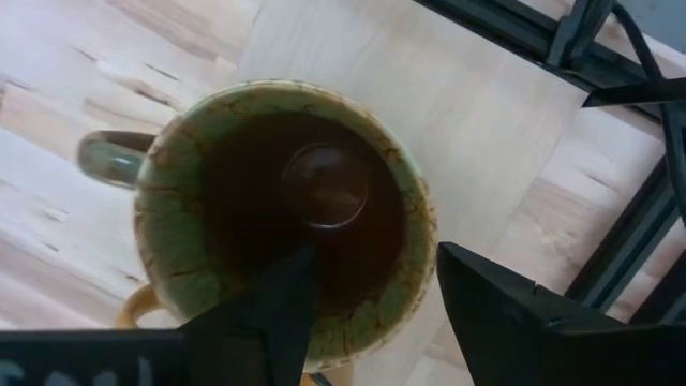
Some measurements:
<question>If the mug at <165, 202> were perfectly sharp in this shot, would any blur on the handle at <142, 303> come from it being in front of the focus or behind the focus?</question>
<answer>Behind the focus</answer>
<question>Dragging both straight at the camera, does the handle at <142, 303> reach it after the mug at <165, 202>?</question>
<answer>Yes</answer>
<question>Pushing a blind up over this picture from the bottom, which disappears first: the mug at <165, 202> or the handle at <142, 303>?</question>
<answer>The handle</answer>
